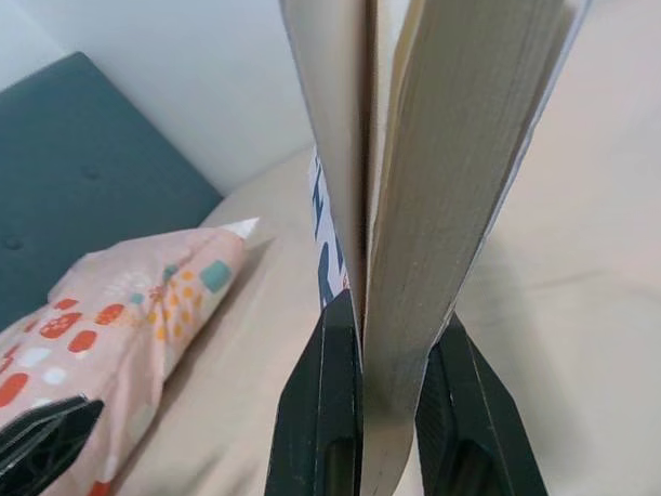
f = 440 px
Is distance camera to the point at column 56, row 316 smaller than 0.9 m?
yes
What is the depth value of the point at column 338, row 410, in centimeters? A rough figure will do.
6
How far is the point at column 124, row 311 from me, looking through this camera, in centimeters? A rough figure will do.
52
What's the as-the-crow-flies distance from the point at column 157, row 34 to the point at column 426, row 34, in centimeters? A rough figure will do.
99
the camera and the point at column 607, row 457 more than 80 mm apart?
yes
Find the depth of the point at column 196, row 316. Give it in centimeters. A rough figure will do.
57
